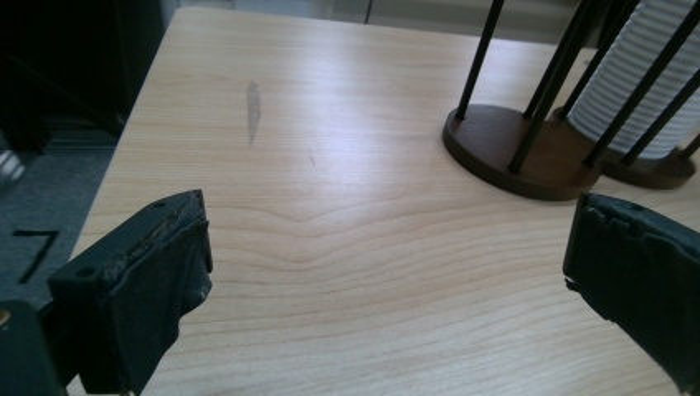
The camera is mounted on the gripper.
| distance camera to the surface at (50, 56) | 1060 mm |
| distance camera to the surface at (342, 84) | 303 mm |
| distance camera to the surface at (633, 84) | 242 mm |
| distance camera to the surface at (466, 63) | 406 mm |
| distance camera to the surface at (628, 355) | 144 mm |
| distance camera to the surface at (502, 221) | 197 mm |
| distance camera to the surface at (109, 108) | 1205 mm |
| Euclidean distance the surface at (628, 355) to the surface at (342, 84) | 255 mm |
